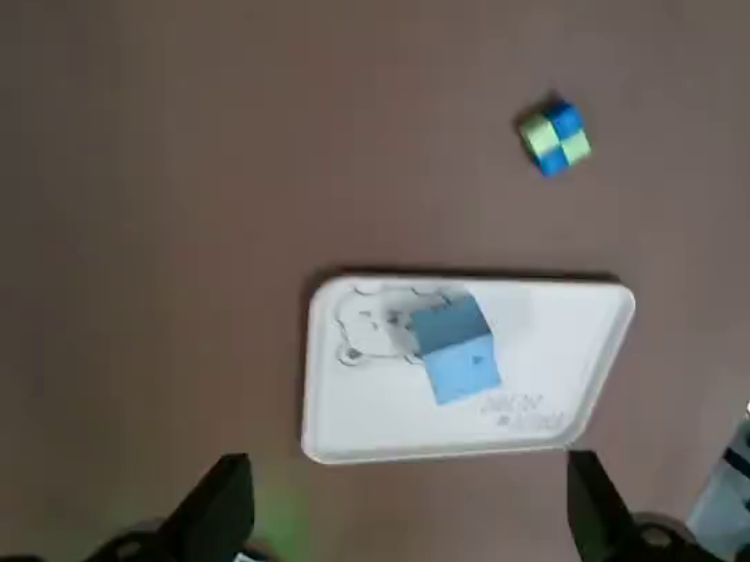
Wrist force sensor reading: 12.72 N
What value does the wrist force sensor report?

The wrist force sensor reports 12.72 N.

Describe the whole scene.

A white tray with a faint cartoon drawing sits on a plain brown surface, with a light blue cube on it. A smaller checkered cube in blue and pale green lies outside the tray. Dark gripper fingers come in from the bottom edge of the view.

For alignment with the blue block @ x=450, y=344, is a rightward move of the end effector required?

yes

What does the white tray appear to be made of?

It looks like it is made of smooth plastic.

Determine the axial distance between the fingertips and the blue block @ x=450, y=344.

approx. 281 mm

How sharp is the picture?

Soft and slightly blurry

